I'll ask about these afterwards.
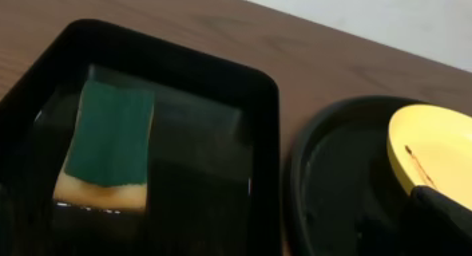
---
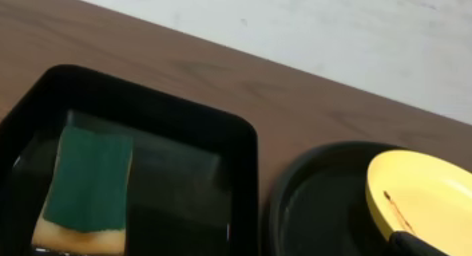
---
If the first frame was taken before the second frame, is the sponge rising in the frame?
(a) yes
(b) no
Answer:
(b) no
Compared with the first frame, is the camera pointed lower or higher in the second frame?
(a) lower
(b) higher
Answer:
(b) higher
